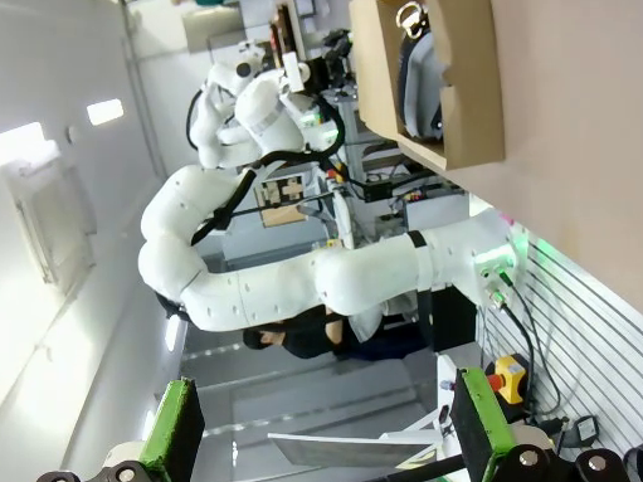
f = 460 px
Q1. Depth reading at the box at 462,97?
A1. 0.51 m

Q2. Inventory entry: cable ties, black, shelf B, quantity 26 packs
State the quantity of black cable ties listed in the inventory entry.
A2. 26 packs

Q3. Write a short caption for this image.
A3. A white robot arm reaches across a busy lab beside a table holding an open cardboard box.

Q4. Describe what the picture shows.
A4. A sideways wrist-camera view shows a jointed white robot arm mounted by a tabletop with an open cardboard box, with green-padded gripper fingers at the edge and a person and lab equipment in the background.

